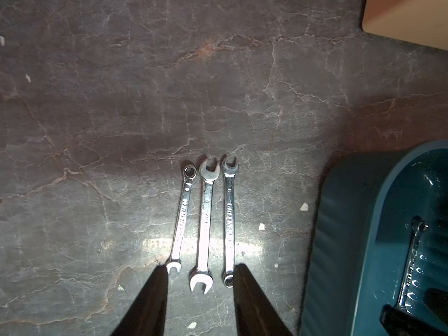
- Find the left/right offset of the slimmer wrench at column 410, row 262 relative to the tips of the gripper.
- 24.0 centimeters to the right
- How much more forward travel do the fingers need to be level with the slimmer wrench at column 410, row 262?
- Roughly 8.3 centimeters
